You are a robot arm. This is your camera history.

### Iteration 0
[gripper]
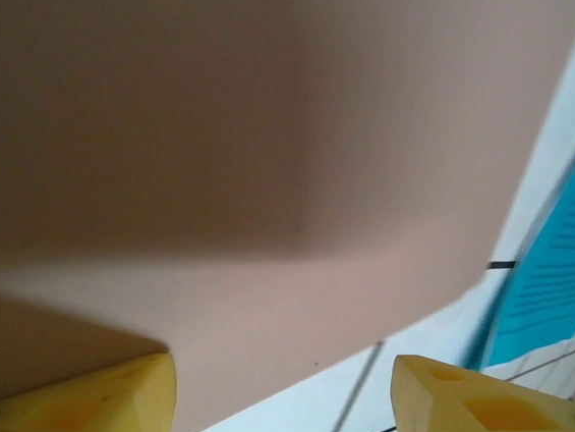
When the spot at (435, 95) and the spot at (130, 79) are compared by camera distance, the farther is the spot at (435, 95).
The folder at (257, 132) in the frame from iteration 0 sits 8.2 centimetres from the camera.

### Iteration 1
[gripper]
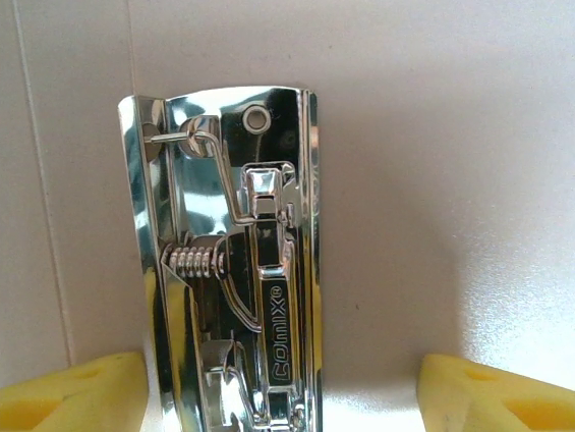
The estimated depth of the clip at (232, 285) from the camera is 8.6 centimetres.
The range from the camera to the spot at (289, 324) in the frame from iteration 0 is 11.6 centimetres.
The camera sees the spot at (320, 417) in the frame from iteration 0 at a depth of 15.7 centimetres.
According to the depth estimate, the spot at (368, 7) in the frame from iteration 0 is 8.3 centimetres from the camera.
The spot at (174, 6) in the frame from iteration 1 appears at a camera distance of 7.6 centimetres.
